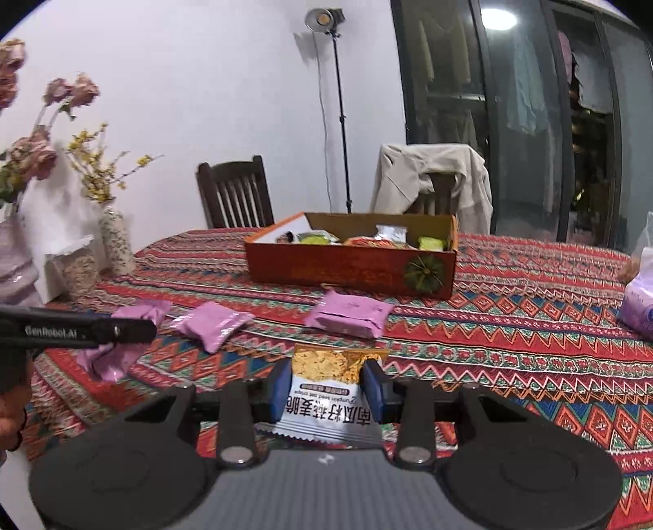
* **Euclidean distance the patterned tablecloth seen at 510,326 to the white oat-crisp packet seen at 327,391:** 0.29 m
* **depth gap the patterned tablecloth seen at 510,326 vs point 236,468:** 0.26 m
* **the white oat-crisp packet seen at 327,391 camera range:** 0.13 m
* **measured depth of point 513,135:** 1.74 m
